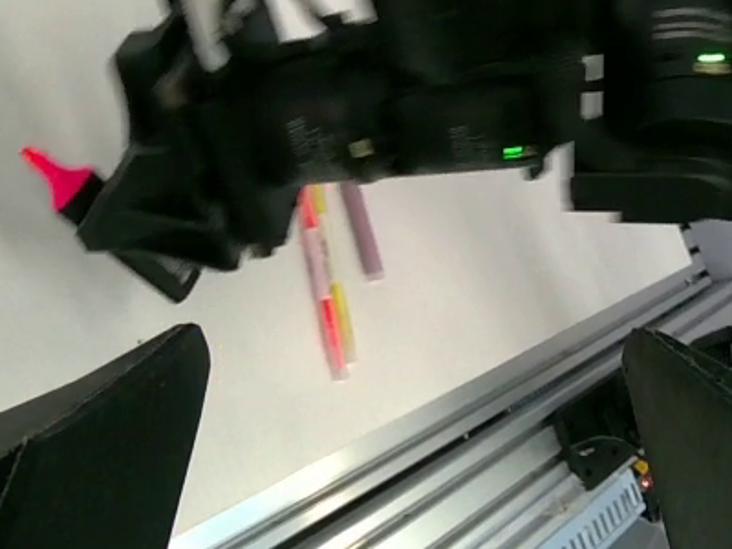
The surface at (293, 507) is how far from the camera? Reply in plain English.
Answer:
The surface at (293, 507) is at a depth of 43.0 centimetres.
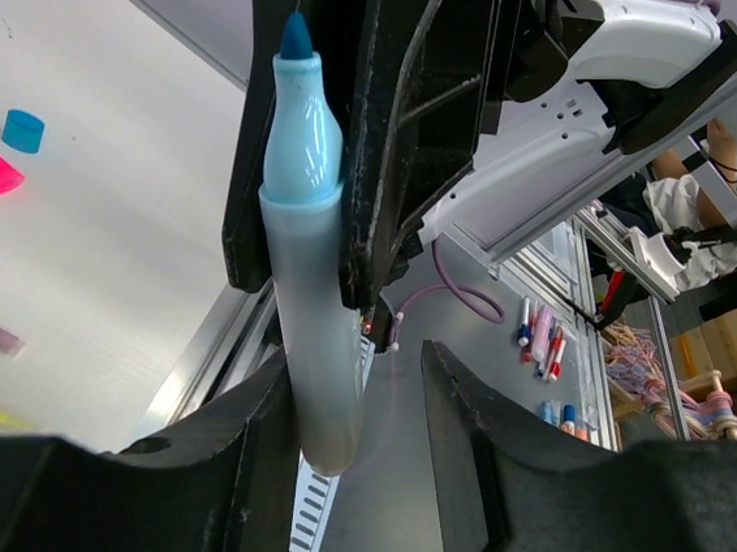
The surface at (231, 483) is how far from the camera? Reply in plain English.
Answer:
The surface at (231, 483) is at a depth of 6.7 centimetres.
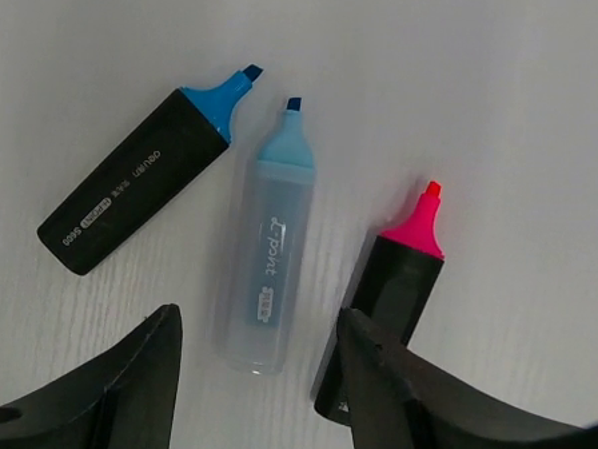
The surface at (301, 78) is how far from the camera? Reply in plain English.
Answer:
The surface at (301, 78) is at a depth of 20.2 centimetres.
